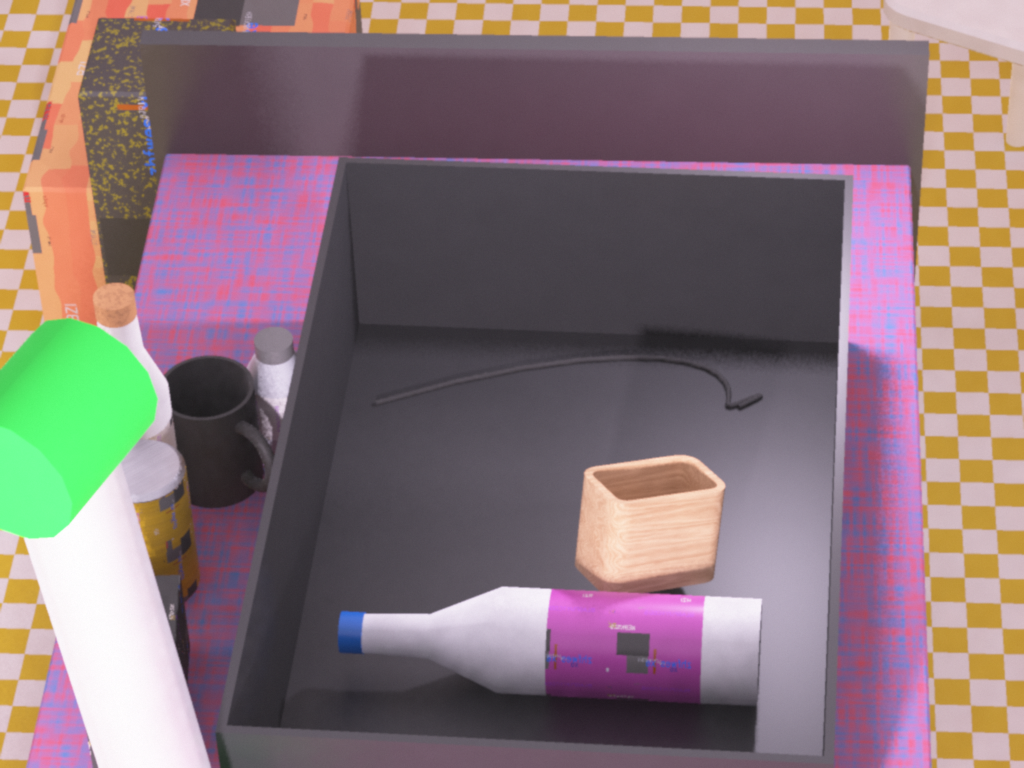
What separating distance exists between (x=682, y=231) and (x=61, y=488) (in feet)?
2.79

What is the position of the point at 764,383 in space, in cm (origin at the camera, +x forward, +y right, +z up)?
(265.2, 20.0, 0.0)

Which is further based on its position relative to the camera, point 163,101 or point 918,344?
point 918,344

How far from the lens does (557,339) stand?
8.855ft

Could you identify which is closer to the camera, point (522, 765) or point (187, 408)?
point (522, 765)

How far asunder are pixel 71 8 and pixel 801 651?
230.8cm

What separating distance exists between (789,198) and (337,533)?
1.425ft

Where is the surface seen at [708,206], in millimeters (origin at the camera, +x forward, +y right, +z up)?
(2604, 153, 138)

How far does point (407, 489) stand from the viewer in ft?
8.45

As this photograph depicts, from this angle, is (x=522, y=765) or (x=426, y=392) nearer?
(x=522, y=765)

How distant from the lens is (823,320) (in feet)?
8.76

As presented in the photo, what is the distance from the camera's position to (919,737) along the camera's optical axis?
2.38 m

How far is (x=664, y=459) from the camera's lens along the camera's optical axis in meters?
2.45

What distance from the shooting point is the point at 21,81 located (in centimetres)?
436.9

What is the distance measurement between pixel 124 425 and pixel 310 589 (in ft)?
1.93

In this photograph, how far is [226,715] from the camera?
2.18m

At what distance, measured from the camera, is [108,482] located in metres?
1.94

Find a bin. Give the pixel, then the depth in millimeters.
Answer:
[649, 524], 2397 millimeters
